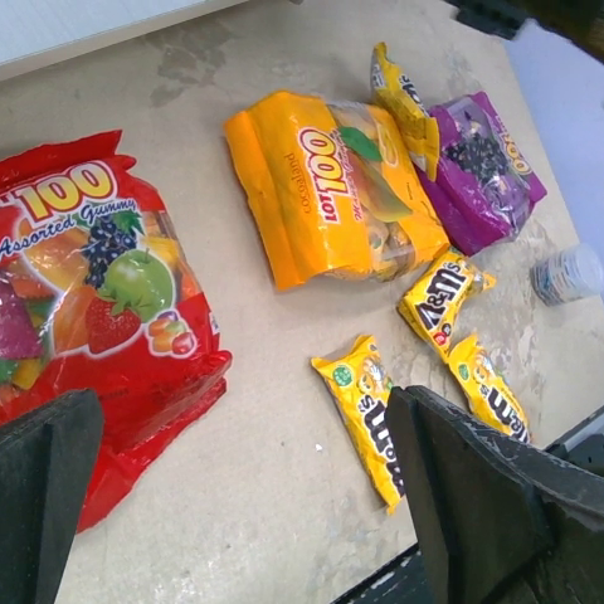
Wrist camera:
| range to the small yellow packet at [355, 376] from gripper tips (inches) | 10.1 |
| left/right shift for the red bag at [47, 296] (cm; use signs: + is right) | -8.9 |
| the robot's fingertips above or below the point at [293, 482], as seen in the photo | above |
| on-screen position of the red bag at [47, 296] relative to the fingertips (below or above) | above |
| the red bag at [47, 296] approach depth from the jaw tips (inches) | 3.0 |
